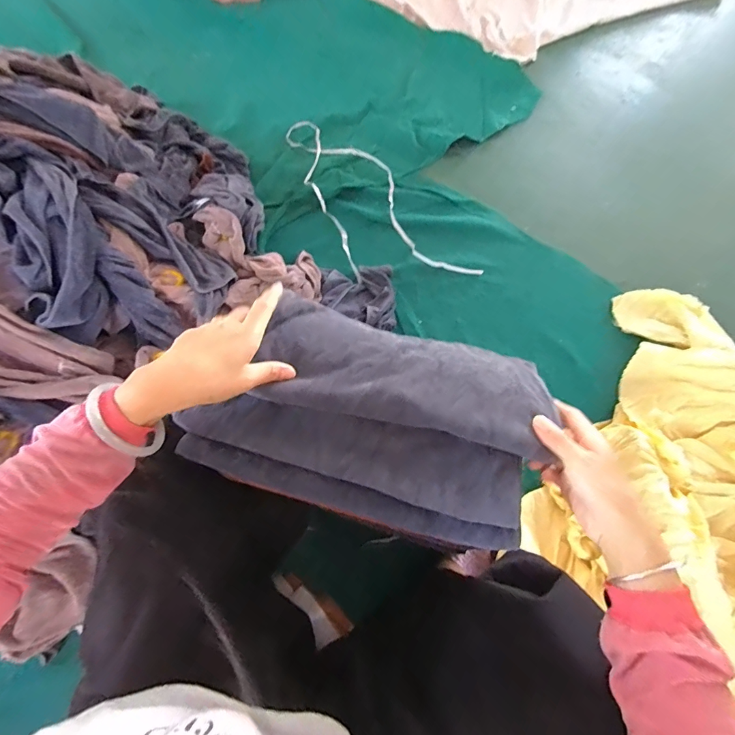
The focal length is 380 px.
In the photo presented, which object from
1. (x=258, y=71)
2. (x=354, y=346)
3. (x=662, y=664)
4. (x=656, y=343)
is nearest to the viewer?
(x=662, y=664)

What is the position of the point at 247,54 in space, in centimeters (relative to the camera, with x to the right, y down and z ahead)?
(-43.9, -114.1, 140.2)

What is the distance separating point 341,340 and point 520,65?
5.040 feet

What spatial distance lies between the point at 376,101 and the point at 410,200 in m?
0.449

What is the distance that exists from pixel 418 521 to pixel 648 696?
196mm

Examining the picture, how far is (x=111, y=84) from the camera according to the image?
3.108 feet

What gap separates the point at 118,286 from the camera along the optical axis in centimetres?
67.9

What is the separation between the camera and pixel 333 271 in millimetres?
970

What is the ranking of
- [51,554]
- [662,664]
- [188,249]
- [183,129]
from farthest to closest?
[183,129], [188,249], [51,554], [662,664]

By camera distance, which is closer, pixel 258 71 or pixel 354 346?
pixel 354 346

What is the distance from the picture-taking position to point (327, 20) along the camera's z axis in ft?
4.562

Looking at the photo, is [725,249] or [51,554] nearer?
[51,554]

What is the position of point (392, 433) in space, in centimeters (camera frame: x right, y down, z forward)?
(2.5, 6.6, 38.4)

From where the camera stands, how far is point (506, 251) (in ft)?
3.439

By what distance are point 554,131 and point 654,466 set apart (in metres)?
1.136

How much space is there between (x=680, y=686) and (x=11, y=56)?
1421 mm

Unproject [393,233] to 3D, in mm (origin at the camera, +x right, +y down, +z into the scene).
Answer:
(72, -367, 1051)

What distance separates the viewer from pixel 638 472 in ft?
2.309

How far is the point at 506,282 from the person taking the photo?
3.291ft

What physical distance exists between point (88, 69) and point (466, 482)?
4.112 feet

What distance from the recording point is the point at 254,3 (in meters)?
1.478

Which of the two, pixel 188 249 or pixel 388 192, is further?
pixel 388 192

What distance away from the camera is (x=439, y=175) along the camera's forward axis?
1161mm
